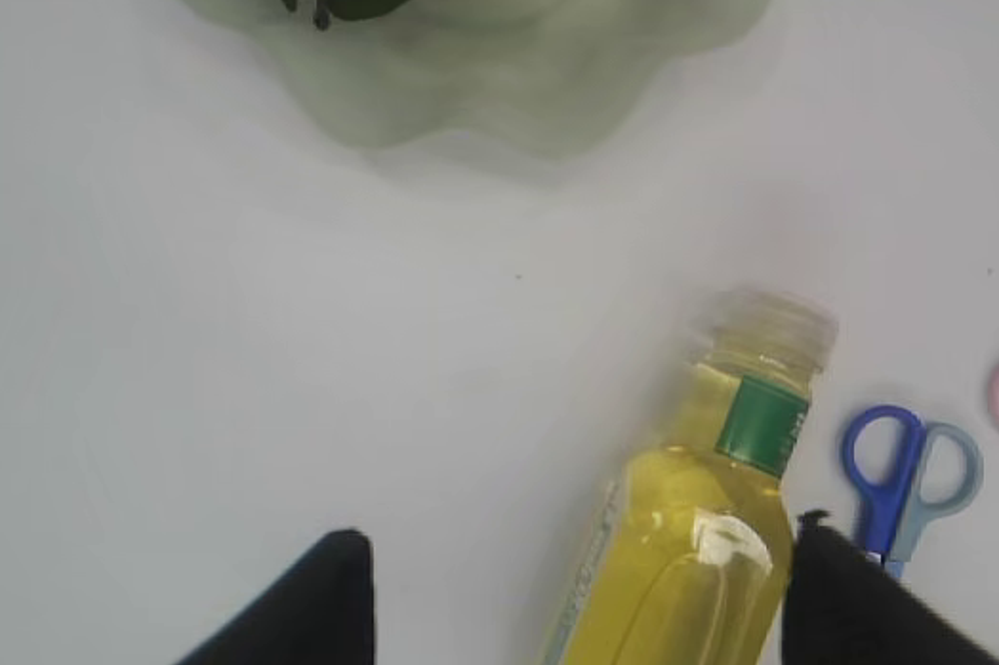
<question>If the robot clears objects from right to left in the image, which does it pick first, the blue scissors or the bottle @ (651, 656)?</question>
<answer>The blue scissors</answer>
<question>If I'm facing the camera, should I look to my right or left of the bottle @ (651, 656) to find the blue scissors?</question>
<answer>Left</answer>
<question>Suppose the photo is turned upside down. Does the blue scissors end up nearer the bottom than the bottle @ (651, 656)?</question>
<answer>Yes</answer>
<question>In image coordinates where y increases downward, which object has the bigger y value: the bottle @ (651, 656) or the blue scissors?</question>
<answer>The bottle</answer>
